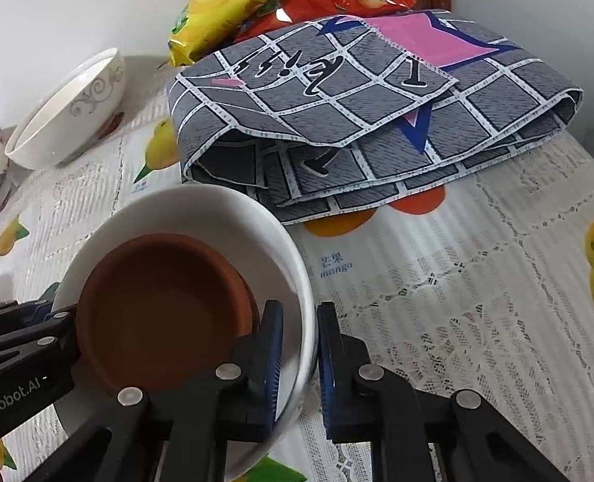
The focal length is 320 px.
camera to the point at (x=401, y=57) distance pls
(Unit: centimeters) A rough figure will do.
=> Approximately 18 cm.
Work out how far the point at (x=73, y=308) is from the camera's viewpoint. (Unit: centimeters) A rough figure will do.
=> Approximately 12 cm.
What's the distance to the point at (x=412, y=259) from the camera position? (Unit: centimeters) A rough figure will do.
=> Approximately 15 cm.
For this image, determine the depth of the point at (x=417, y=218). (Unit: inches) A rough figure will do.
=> Approximately 6 in.
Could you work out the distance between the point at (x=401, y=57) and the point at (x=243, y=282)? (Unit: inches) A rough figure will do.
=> Approximately 7 in.
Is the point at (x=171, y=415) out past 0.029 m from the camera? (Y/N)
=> Y.
